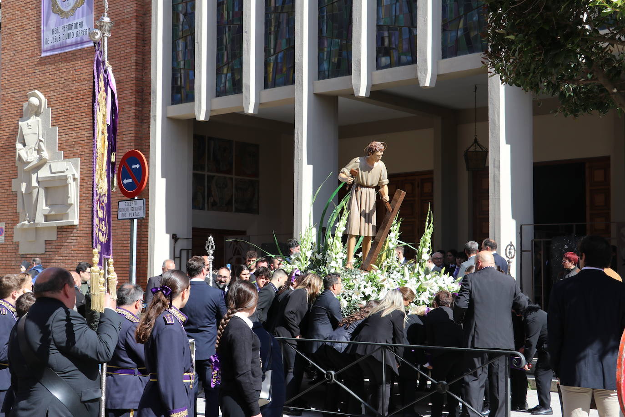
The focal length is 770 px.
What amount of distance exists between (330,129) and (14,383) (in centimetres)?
1181

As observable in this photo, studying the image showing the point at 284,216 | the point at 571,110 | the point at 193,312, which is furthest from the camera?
the point at 284,216

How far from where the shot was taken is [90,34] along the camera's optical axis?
7086 millimetres

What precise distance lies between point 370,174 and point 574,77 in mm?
4167

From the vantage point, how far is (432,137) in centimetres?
2072

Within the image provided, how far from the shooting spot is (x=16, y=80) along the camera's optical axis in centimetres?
2081

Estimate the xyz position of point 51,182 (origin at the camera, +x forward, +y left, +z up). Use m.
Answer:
(19.58, 6.59, 0.65)

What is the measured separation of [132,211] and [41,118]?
38.7 feet

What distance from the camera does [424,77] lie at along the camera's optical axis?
1427 centimetres

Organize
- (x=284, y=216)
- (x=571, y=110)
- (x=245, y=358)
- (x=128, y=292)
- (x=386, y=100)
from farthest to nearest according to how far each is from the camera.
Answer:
(x=284, y=216), (x=386, y=100), (x=571, y=110), (x=128, y=292), (x=245, y=358)

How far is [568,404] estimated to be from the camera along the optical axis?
19.2 feet

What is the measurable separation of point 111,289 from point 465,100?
14.7 meters

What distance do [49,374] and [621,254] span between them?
10979mm

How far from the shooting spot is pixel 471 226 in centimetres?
2002

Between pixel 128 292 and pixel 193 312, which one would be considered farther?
pixel 193 312

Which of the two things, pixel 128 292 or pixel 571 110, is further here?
pixel 571 110

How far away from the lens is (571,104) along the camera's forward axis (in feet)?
28.9

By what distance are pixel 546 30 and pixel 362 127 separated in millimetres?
15145

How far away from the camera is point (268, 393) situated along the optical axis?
18.2 feet

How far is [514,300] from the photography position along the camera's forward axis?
28.2 ft

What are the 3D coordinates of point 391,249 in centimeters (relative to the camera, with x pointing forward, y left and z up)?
(1166, -119, -62)

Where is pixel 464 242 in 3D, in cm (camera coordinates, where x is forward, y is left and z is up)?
(2014, -395, -89)

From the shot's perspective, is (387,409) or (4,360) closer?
(4,360)
